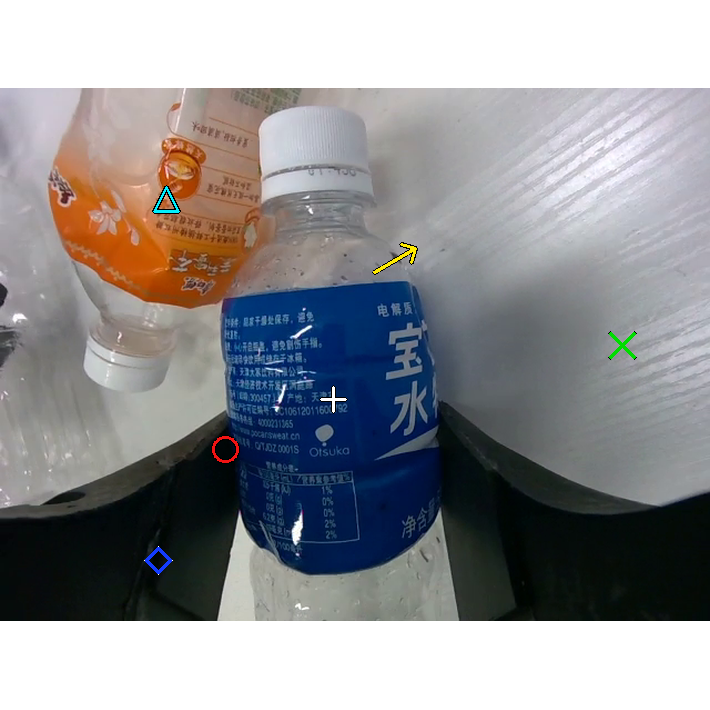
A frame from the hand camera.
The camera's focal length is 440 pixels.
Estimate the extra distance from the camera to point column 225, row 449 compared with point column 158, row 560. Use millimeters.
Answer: Point column 225, row 449 sits 39 millimeters further back.
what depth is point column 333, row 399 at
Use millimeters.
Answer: It's about 103 millimeters away.
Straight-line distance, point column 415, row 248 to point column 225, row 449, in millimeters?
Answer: Around 88 millimeters.
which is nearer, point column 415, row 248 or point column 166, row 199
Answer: Point column 166, row 199, by the look of it.
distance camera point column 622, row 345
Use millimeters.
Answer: The depth is 128 millimeters.
